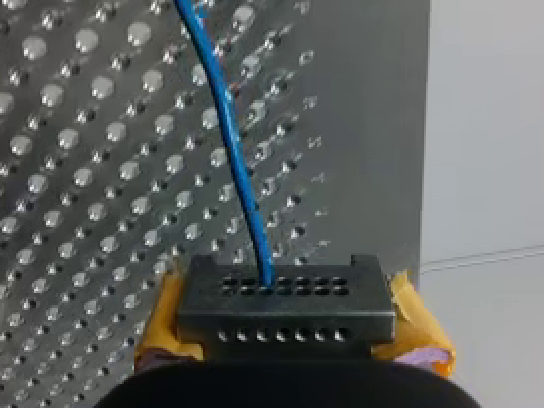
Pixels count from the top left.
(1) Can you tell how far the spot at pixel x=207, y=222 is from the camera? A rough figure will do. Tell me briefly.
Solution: Measured from the camera, the spot at pixel x=207, y=222 is 0.29 m away.
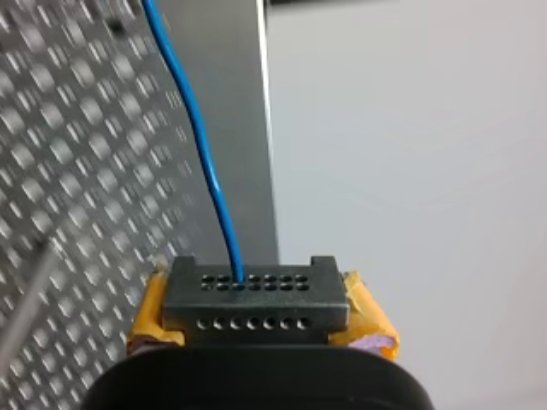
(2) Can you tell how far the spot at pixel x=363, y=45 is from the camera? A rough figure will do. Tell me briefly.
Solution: Measured from the camera, the spot at pixel x=363, y=45 is 0.32 m away.
